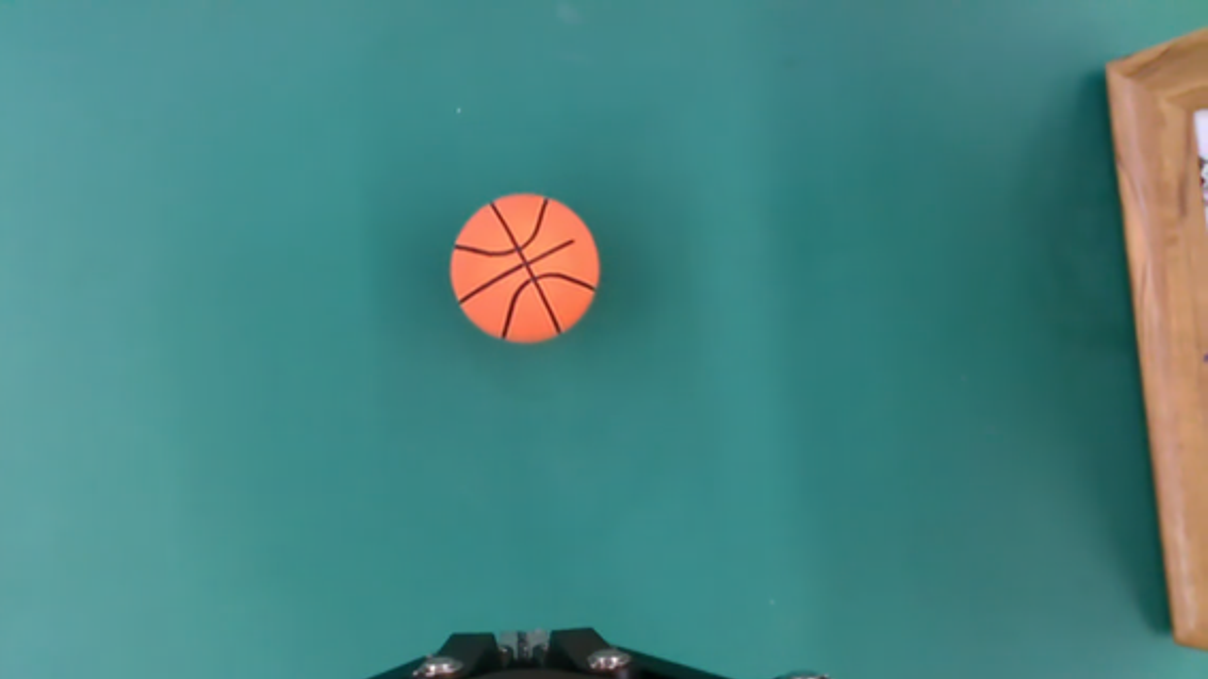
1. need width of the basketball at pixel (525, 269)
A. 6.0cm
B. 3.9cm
A
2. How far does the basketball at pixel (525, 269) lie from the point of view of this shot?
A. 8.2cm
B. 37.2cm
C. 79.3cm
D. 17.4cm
B
